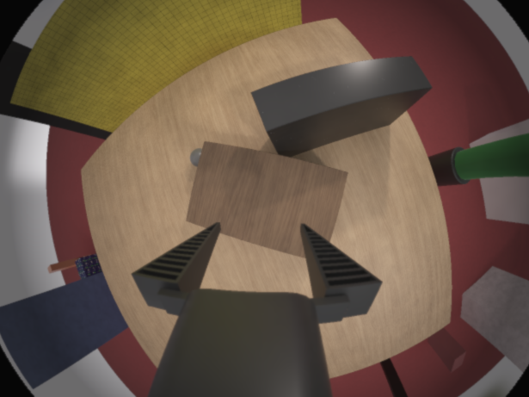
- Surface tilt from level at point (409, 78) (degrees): 0 deg
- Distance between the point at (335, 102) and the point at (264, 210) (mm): 175 millimeters
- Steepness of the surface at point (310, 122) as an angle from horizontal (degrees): 90 deg
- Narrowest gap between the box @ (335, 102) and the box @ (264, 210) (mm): 8 millimeters
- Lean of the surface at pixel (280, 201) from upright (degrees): 90 deg
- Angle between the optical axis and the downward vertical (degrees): 11 deg
